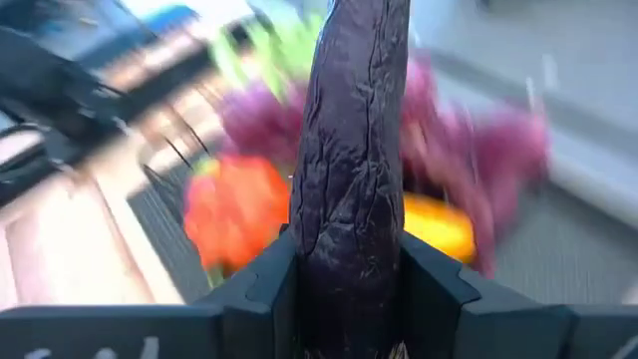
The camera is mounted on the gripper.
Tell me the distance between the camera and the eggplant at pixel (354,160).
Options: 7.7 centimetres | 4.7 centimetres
7.7 centimetres
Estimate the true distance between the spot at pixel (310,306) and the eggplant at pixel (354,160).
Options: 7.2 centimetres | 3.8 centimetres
3.8 centimetres
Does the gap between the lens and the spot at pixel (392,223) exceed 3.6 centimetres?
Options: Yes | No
Yes
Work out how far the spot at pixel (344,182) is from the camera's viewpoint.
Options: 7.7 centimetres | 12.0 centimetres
7.7 centimetres
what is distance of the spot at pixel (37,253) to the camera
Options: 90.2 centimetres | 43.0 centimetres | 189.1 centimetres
43.0 centimetres
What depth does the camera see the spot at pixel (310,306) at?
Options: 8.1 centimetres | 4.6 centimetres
8.1 centimetres
